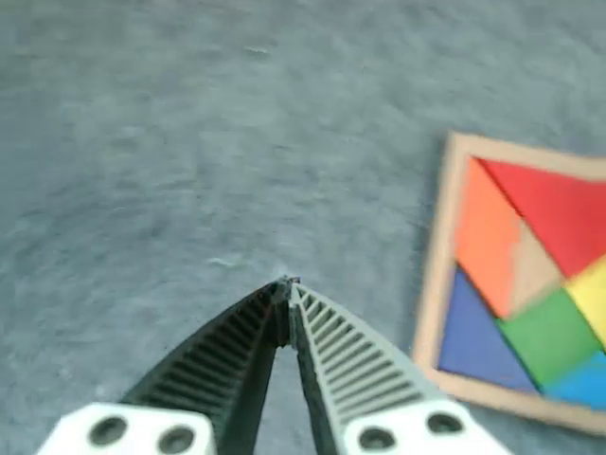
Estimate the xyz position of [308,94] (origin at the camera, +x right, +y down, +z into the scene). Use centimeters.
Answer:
(0.2, -6.9, 21.9)

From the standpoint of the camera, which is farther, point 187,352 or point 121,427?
point 187,352

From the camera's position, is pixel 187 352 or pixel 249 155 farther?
pixel 249 155

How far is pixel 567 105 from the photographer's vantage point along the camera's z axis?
216 millimetres

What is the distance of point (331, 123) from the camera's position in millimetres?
218

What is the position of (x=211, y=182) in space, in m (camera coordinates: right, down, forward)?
(-0.047, -0.023, 0.218)

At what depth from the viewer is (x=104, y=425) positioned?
74 mm

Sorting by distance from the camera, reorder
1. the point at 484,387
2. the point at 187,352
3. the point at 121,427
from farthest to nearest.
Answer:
the point at 484,387, the point at 187,352, the point at 121,427

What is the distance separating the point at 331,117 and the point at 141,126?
98 millimetres

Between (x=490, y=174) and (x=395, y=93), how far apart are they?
62mm

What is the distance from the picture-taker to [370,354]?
94mm

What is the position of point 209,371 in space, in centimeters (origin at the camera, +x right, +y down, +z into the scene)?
(-2.0, 3.0, 9.1)

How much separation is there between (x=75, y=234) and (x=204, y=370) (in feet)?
0.529

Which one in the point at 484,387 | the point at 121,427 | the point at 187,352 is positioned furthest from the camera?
the point at 484,387

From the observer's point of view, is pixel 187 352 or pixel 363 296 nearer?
pixel 187 352

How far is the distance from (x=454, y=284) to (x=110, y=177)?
179 millimetres

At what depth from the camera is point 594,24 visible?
21.7cm

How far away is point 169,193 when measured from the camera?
0.715ft

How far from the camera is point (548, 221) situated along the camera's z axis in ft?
0.669

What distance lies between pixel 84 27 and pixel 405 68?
0.169 metres

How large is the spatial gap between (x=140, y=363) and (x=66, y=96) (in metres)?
0.142

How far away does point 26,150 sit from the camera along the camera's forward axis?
222 mm

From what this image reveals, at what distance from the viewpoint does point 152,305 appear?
215mm
